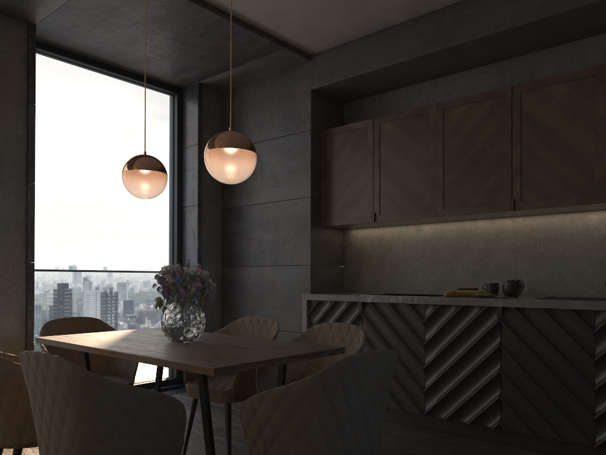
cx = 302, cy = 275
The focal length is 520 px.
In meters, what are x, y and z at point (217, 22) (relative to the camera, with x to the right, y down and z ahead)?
(-0.64, -1.90, 3.93)

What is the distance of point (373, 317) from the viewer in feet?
13.4

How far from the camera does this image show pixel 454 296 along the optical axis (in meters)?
3.80

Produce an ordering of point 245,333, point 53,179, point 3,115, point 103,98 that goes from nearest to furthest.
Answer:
point 245,333 → point 3,115 → point 53,179 → point 103,98

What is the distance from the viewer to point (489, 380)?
3.45 m

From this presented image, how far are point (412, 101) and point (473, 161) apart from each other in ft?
3.34

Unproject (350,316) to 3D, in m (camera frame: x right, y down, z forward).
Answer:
(0.38, 0.33, 4.23)

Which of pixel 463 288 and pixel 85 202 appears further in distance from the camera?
pixel 85 202

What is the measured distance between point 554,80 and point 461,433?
8.02ft

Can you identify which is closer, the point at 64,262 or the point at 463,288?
the point at 463,288

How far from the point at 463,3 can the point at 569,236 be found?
1810mm

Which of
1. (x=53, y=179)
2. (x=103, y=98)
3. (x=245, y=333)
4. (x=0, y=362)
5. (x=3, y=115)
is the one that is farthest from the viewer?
(x=103, y=98)

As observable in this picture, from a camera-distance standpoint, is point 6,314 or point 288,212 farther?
point 288,212

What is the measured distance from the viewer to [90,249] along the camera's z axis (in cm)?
460

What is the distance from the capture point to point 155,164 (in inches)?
109

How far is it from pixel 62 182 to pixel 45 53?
3.46 feet

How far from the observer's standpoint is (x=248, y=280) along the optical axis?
5.12 meters

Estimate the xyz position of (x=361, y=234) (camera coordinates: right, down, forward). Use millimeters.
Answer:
(540, -381, 4842)

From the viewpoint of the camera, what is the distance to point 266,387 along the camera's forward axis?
9.13 feet

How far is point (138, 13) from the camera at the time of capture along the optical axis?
379 cm

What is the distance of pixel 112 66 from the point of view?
472cm

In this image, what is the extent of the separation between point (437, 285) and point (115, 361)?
2.56 m

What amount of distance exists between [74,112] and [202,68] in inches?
46.8
